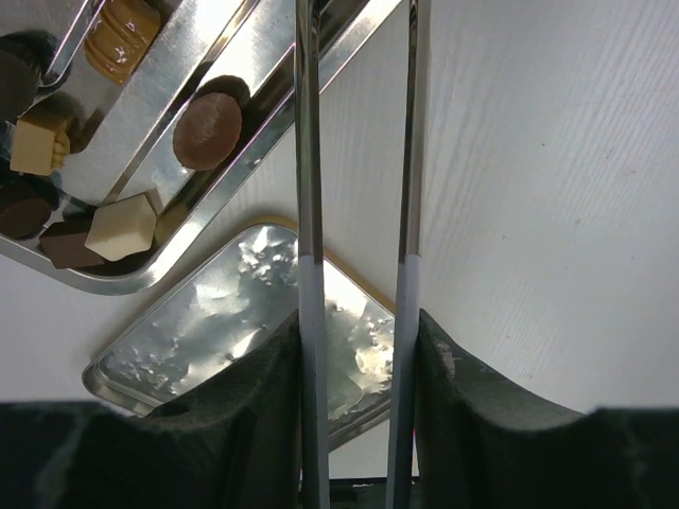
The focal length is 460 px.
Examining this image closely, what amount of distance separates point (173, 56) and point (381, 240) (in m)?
0.135

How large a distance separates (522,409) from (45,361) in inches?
12.58

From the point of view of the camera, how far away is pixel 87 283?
0.251 m

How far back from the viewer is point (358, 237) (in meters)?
0.256

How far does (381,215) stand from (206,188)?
9.1 cm

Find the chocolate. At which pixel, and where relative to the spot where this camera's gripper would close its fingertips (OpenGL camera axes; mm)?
[121, 226], offset (-109, 32, -71)

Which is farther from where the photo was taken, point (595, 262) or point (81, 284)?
point (595, 262)

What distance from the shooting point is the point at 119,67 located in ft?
0.589

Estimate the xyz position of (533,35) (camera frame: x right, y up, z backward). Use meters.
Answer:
(0.085, 0.097, -0.197)

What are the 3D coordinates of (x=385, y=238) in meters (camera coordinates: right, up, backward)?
(0.026, 0.009, -0.257)

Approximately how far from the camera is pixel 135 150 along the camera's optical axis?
8.60 inches

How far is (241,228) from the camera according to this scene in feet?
0.812

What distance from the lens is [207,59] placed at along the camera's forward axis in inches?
7.72

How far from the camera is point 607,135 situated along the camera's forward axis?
22.6 centimetres

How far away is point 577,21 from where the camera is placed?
194 mm

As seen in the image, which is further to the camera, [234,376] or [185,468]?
[234,376]

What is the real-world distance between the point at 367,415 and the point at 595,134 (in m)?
0.249

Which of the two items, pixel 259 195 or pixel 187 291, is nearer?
pixel 259 195
